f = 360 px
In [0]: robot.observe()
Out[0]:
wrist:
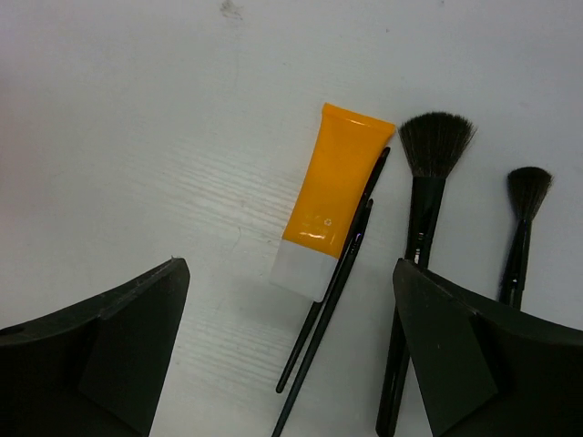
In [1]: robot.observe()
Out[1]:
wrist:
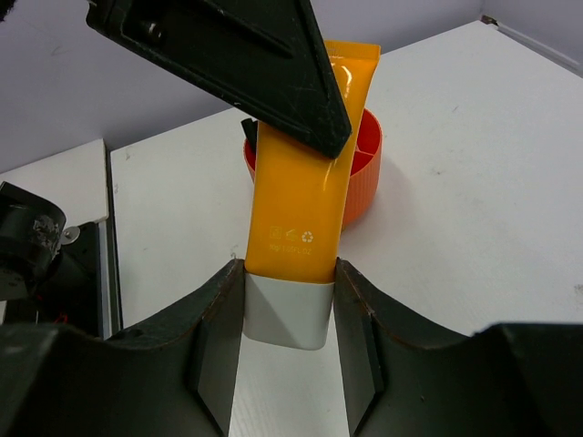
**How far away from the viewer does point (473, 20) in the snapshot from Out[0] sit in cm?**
22.8 cm.

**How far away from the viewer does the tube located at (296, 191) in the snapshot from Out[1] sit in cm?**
13.3 cm.

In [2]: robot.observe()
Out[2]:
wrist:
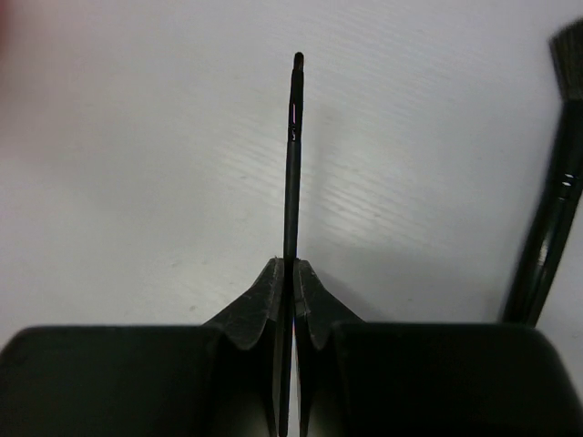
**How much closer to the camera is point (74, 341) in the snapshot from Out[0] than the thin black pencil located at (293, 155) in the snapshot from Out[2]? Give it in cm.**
11.2 cm.

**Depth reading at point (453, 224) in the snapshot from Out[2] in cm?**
16.7 cm.

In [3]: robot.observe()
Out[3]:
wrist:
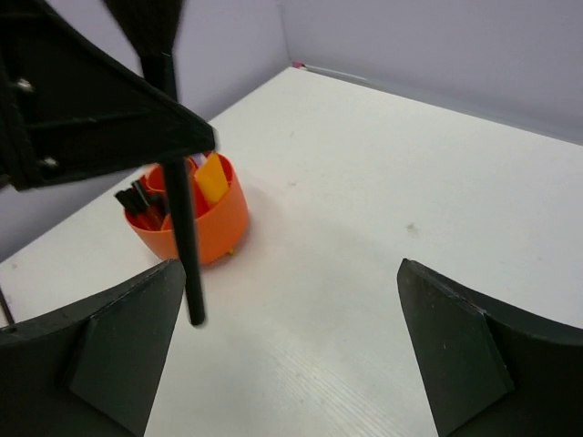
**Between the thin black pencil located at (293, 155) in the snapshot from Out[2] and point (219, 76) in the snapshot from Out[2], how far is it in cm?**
6.3 cm.

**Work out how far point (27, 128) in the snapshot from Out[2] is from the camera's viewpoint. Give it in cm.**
22.2 cm.

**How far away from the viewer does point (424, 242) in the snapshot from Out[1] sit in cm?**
39.3 cm.

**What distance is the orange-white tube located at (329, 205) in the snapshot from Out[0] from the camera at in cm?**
20.7 cm.

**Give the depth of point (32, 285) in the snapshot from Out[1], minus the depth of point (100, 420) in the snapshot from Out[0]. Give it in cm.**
25.1 cm.

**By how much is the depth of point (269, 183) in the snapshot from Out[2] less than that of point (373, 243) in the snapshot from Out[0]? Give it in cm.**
3.1 cm.

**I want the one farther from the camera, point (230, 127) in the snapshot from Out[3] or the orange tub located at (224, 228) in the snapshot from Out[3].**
Point (230, 127) in the snapshot from Out[3].

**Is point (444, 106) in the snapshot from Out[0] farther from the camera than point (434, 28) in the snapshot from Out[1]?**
No.

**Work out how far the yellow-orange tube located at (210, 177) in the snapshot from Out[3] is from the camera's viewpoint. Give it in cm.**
40.9 cm.

